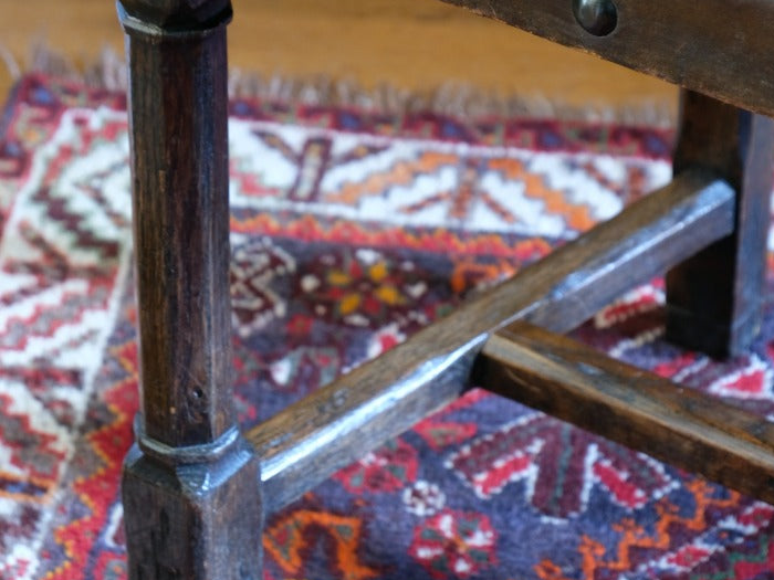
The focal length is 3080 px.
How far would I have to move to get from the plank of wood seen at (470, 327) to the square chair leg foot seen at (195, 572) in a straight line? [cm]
19 centimetres.
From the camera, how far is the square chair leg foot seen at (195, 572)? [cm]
127 centimetres.
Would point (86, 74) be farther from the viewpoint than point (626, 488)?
Yes.
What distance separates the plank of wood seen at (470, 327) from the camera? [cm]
139 centimetres.
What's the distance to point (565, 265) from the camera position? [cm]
146 centimetres.
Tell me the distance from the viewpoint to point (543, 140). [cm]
179 centimetres.
